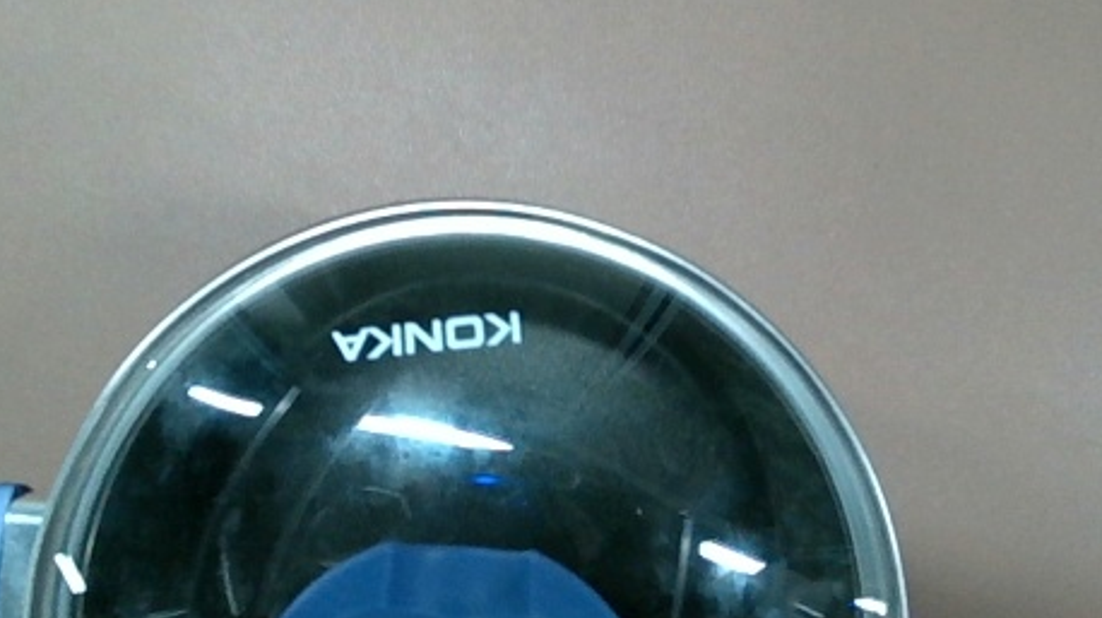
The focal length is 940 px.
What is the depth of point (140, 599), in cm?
18.6
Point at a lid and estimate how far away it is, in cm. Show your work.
Location: (436, 376)
Edge pixels: (64, 470), (880, 496)
Apparent span = √((880 - 64)² + (496 - 470)²) = 816 px
Real span ≈ 16.1 cm
Depth = focal length · real span / apparent span = 940 · 16.1 / 816 = 18.5 cm
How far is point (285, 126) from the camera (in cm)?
27.2
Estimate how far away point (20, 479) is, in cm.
26.8
